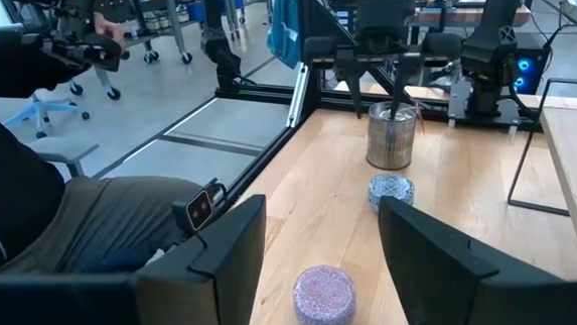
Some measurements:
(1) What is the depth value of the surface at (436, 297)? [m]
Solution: Roughly 0.073m
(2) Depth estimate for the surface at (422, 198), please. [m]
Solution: Roughly 0.477m
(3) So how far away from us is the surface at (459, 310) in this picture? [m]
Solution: Roughly 0.064m
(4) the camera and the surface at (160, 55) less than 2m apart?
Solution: No
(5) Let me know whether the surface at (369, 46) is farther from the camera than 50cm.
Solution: No
